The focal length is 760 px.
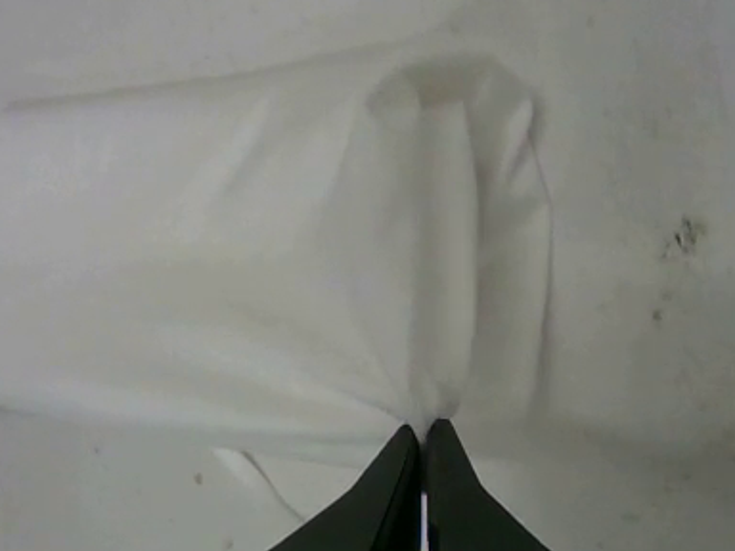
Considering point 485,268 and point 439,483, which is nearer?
point 439,483

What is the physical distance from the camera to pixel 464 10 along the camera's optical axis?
18.8 cm

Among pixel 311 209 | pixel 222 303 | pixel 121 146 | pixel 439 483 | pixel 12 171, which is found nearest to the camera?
pixel 439 483

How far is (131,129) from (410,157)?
122mm

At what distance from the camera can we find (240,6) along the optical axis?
0.24 meters

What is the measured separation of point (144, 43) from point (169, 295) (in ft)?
0.29

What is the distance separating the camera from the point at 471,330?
7.32 inches

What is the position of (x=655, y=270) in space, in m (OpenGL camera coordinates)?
(0.063, 0.001, -0.161)

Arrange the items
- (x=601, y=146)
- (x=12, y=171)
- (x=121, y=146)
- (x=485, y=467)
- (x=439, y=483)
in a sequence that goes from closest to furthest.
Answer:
(x=439, y=483) < (x=601, y=146) < (x=485, y=467) < (x=121, y=146) < (x=12, y=171)

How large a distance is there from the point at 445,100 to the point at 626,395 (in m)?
0.08

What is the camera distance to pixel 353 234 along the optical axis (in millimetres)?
205

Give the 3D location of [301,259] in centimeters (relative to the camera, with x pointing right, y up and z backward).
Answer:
(-1.8, 0.4, -22.0)

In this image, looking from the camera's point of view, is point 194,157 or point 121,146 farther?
point 121,146

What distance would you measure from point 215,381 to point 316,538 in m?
0.17

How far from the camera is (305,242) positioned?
0.22 meters

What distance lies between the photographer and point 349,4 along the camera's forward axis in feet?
0.69

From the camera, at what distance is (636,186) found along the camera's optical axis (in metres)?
0.16

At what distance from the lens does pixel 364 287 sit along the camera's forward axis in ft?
0.67

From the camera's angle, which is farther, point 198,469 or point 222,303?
point 198,469

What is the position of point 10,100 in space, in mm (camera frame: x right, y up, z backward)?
(-148, 72, -338)

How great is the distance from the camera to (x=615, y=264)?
167 mm

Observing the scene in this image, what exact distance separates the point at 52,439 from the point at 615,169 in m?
0.29

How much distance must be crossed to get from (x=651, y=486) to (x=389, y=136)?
0.11 metres
